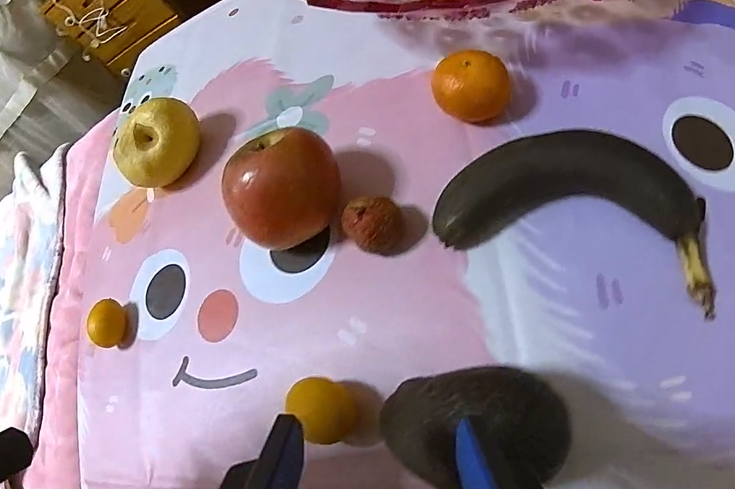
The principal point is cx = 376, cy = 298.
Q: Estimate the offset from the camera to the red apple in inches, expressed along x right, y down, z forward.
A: -1.9, -2.5, 8.2
